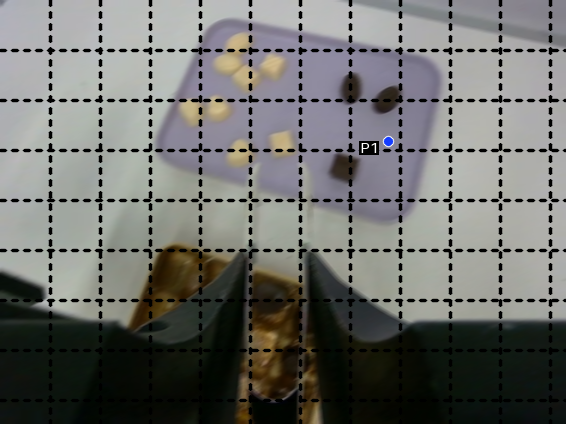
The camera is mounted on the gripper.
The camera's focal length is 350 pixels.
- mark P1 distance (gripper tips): 0.302m
